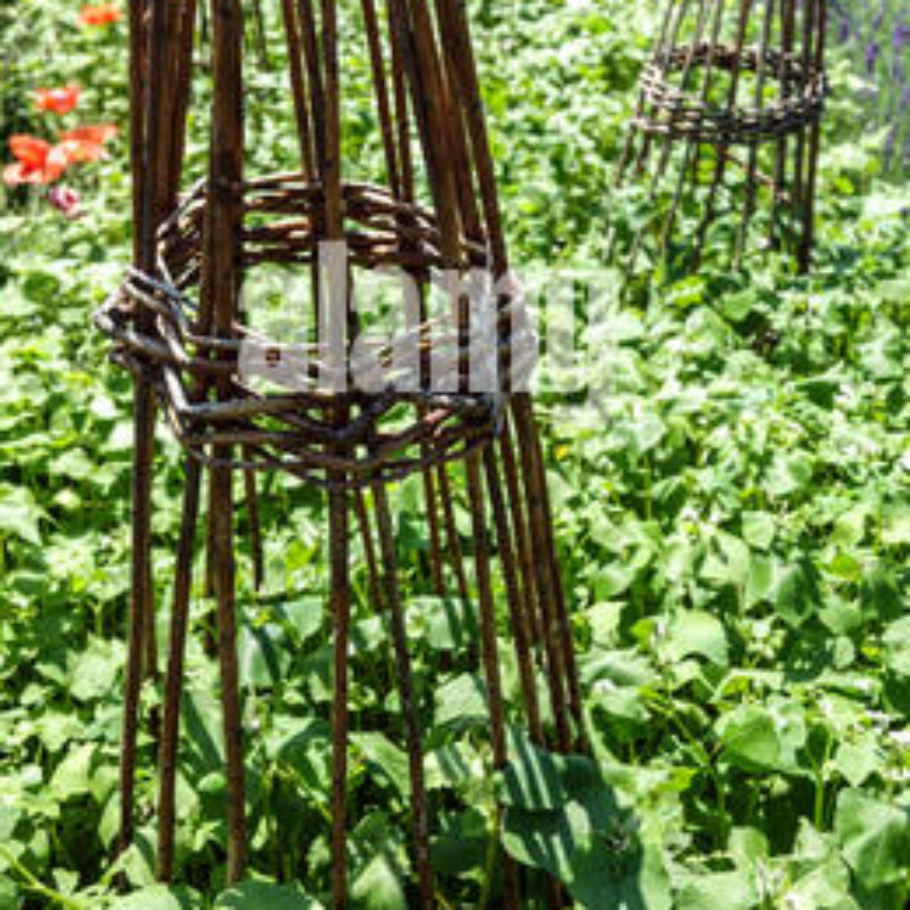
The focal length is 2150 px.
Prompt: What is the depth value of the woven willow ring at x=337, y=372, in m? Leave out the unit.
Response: 1.340

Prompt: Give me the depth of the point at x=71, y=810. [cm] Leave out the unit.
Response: 172.1

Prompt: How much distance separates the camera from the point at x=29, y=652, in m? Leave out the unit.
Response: 1.855

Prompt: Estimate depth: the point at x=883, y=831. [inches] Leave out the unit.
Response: 57.4

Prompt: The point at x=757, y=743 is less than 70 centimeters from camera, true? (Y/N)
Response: N

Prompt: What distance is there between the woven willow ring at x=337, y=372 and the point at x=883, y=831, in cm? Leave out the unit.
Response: 49.5

